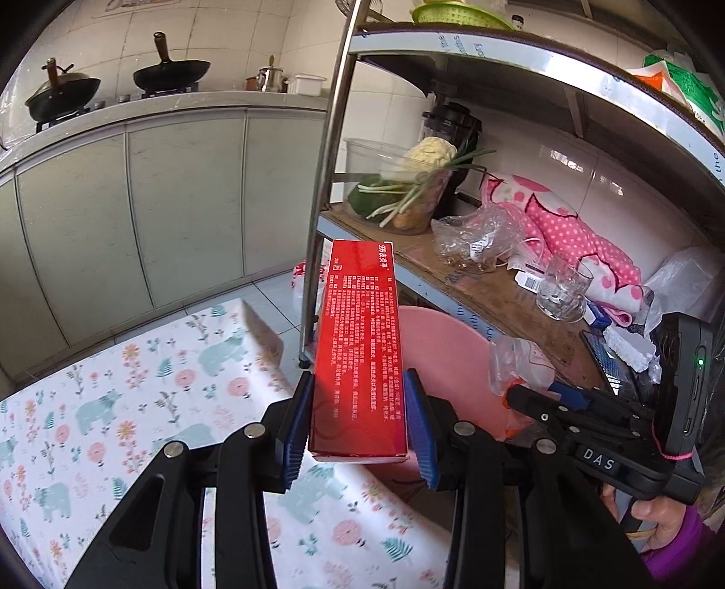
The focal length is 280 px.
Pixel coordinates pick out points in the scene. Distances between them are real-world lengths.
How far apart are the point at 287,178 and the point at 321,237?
513 millimetres

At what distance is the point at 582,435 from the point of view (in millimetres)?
107

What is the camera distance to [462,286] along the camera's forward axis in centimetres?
40.3

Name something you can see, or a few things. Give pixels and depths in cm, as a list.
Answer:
- long red carton (357, 349): 13.1 cm
- wrapper (520, 369): 17.8 cm
- floral cloth (135, 407): 19.6 cm
- metal shelf post (324, 181): 52.9 cm

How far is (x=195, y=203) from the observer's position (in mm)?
752

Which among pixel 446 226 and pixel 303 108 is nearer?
pixel 446 226

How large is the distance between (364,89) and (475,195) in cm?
58.7

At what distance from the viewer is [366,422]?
0.107 meters

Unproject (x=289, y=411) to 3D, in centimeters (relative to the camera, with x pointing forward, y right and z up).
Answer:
(8.9, -2.4, -3.5)

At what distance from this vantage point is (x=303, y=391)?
105 mm

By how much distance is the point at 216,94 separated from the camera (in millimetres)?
562

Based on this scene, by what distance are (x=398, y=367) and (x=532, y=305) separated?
1.264 feet

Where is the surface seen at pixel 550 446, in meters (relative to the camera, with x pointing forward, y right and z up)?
(0.062, 0.057, -0.041)

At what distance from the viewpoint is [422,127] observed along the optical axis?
22.71 inches

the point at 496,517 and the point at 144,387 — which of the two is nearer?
the point at 496,517

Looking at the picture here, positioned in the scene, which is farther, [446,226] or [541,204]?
[541,204]

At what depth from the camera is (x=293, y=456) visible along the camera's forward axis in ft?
0.249

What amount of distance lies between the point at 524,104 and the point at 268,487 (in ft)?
2.702
